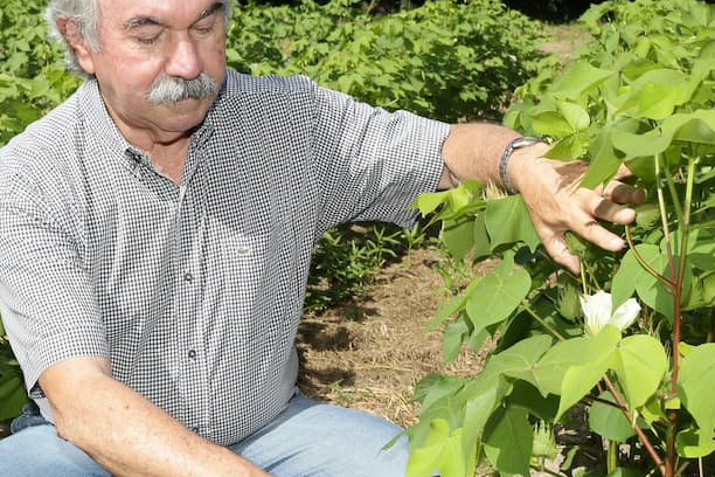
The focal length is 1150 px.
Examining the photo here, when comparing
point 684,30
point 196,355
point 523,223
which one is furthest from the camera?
point 684,30

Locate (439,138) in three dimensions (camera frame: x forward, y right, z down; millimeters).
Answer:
(2352, 169, -204)

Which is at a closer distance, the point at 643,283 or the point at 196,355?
the point at 643,283

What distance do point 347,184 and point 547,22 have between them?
15.7m

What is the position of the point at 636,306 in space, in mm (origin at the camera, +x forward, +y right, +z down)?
(1380, 339, 83)

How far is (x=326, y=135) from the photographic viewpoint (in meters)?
2.47

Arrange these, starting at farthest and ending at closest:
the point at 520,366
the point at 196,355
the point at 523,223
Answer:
the point at 196,355 → the point at 523,223 → the point at 520,366

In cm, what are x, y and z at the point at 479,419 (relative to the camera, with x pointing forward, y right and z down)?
(136, 15, 22)

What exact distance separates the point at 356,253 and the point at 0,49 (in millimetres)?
2989

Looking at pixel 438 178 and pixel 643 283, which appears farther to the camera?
pixel 438 178

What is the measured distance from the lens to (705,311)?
1.81 meters

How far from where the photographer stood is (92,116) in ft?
7.55

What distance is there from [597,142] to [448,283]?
10.1ft

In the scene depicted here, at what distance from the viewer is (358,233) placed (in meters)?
5.15

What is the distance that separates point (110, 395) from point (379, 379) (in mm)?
2010

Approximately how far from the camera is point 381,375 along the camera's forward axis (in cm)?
384

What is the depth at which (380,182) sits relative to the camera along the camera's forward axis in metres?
2.46

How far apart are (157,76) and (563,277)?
0.82 metres

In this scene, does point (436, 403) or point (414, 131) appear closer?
point (436, 403)

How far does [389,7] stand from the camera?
1847 cm

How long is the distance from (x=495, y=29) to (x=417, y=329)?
4.24m

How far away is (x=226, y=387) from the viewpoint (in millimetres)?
2283

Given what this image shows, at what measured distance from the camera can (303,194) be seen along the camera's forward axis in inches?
96.5
